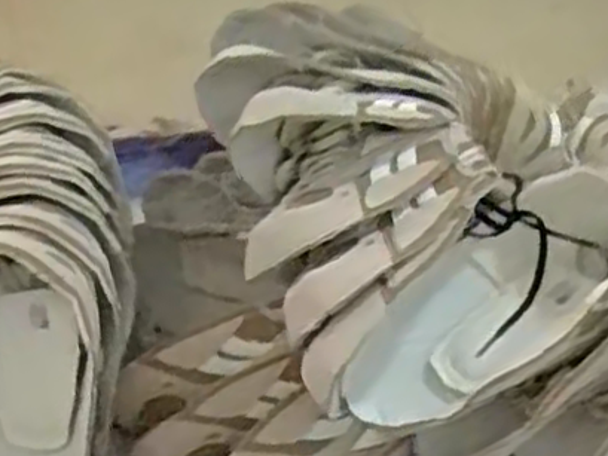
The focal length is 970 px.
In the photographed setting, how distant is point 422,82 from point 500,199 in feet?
0.475

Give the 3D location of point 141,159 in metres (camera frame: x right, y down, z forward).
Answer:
(-0.189, -0.080, 1.120)

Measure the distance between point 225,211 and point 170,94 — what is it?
0.750 m

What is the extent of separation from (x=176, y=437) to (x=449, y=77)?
396mm

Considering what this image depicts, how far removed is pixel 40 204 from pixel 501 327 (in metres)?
0.377

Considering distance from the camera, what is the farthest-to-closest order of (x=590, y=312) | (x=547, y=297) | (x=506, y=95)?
(x=506, y=95) → (x=547, y=297) → (x=590, y=312)

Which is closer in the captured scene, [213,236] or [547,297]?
[547,297]

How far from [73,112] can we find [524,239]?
40.4cm

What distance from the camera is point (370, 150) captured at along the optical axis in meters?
0.762

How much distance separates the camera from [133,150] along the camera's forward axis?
1.114 metres

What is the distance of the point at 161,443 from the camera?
78.5 centimetres

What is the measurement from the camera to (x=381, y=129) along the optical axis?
0.776 m

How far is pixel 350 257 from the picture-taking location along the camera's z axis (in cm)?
68.4

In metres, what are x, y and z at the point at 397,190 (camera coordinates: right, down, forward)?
(0.067, -0.027, 0.729)

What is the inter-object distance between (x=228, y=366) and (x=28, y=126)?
0.930 ft

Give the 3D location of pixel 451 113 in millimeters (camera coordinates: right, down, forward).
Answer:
(116, -92, 806)

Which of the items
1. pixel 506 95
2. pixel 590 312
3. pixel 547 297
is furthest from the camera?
pixel 506 95

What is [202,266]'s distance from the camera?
0.930 m

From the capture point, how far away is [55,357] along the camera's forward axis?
0.773m

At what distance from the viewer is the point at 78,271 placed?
0.758 m

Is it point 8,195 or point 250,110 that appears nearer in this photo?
point 250,110

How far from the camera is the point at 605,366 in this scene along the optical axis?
672 mm

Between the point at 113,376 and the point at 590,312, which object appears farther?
the point at 113,376
